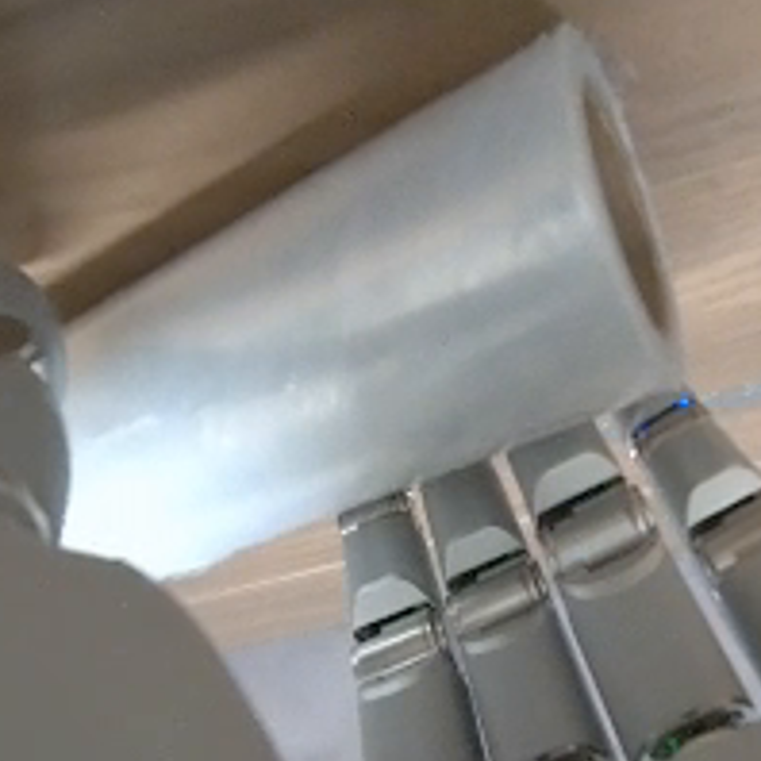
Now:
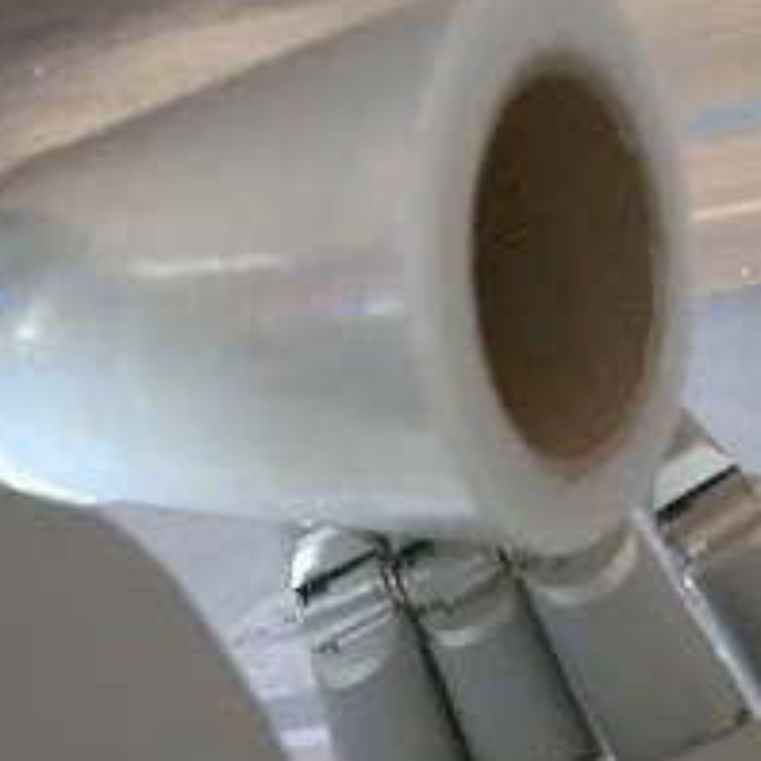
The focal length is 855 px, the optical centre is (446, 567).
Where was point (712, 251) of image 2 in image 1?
hidden
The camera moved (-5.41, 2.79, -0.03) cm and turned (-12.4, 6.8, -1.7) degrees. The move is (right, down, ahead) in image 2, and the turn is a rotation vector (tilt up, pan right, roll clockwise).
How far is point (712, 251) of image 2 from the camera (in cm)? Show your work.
Match in image 1: hidden, so can't triangulate
Depth ≈ 43.2 cm
